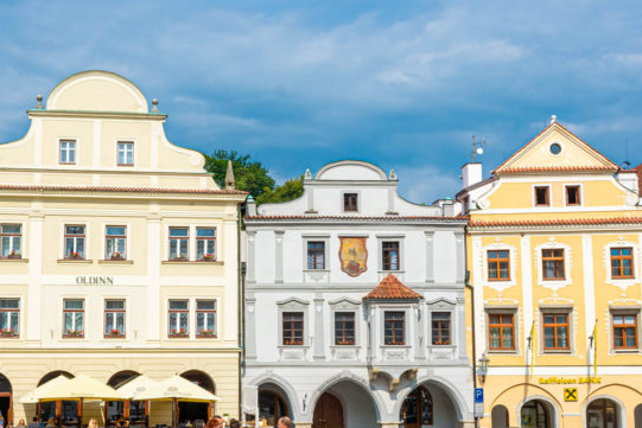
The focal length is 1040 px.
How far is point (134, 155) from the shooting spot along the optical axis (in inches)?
1574

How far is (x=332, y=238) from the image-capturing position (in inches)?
1623

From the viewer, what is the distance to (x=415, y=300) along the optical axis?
1596 inches

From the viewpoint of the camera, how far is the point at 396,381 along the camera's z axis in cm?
4016

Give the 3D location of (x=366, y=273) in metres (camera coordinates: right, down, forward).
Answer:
(1.77, 2.36, 41.15)

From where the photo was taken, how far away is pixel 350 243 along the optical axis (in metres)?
41.3

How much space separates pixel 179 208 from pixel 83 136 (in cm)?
461

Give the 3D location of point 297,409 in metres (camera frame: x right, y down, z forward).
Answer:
(-0.92, 7.58, 39.95)

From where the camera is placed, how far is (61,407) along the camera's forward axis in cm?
3807

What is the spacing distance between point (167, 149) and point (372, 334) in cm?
1078

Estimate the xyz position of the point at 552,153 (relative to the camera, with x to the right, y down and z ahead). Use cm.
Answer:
(951, -248, 4330)

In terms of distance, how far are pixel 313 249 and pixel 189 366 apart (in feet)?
22.5

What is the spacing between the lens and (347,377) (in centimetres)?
4030

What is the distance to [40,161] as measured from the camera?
39272 millimetres

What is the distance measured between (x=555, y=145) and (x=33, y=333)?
22287mm

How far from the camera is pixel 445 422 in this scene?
4249 cm

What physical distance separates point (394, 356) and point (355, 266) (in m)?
3.85

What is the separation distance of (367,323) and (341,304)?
1.26 metres
